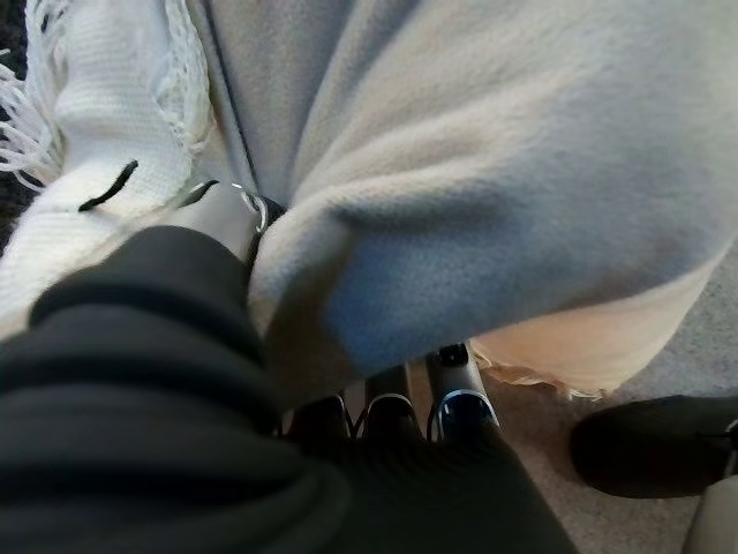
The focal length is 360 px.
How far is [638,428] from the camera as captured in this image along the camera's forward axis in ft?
0.791

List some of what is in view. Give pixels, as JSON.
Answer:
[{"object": "cushion cloth", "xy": [496, 173]}]

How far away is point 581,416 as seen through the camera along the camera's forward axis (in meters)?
0.278

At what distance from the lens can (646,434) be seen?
23.7cm

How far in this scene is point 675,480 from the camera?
228 mm

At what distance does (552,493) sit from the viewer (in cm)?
28.0

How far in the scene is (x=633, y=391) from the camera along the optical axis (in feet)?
0.855

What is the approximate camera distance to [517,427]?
11.46 inches
